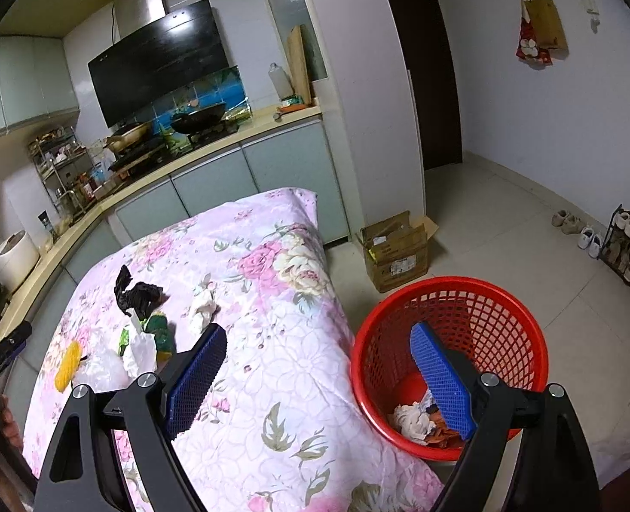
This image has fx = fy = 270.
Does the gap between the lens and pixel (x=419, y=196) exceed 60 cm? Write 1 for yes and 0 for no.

1

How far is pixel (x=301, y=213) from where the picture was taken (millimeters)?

499 mm

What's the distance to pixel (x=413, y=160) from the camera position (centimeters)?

100.2 cm

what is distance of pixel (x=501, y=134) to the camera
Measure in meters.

1.477 m

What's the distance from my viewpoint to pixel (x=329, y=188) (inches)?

50.8 in

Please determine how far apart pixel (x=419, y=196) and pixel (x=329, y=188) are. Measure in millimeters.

442 mm

